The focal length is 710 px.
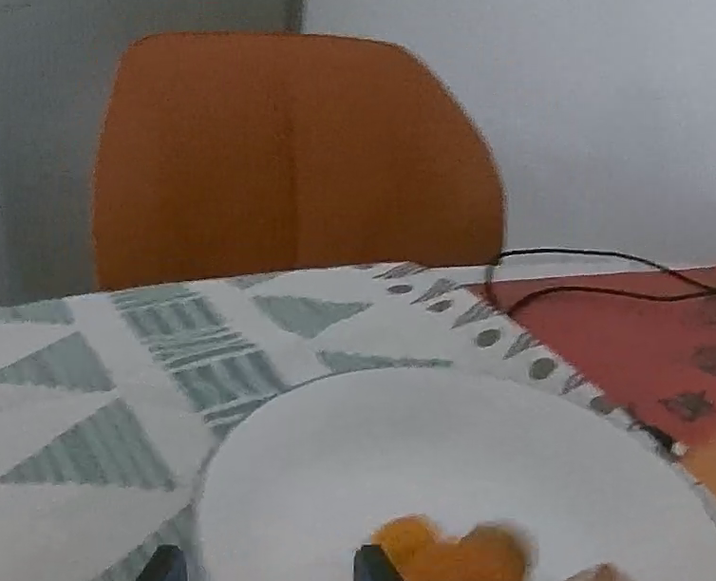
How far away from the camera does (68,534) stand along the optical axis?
24.8 cm

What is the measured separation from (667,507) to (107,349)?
0.303 metres

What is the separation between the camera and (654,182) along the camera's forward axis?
928mm

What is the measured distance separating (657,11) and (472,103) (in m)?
0.426

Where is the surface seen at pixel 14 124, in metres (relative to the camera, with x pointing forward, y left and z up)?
(1.435, 0.757, 0.398)

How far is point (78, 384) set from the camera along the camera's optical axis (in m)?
0.345

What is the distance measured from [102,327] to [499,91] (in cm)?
93.8

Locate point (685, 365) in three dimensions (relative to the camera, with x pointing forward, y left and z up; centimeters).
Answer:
(49.0, -24.7, -4.9)

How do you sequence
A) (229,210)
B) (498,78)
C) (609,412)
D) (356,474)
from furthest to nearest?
(498,78) > (229,210) > (609,412) > (356,474)

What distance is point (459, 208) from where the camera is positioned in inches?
32.13

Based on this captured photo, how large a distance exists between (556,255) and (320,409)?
461mm

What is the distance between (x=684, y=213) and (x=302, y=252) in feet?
1.712

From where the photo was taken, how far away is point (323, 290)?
492 millimetres

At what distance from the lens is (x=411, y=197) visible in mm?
819

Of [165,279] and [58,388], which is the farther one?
[165,279]

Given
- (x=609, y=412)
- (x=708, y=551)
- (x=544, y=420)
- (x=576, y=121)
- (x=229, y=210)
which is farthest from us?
(x=576, y=121)

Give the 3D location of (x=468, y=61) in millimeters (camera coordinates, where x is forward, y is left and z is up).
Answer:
(1227, -205, 418)

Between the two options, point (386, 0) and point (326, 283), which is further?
point (386, 0)

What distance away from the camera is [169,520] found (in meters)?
0.267

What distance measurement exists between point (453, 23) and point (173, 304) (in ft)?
3.269

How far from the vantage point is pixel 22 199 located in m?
1.506

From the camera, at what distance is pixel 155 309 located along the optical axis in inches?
17.36
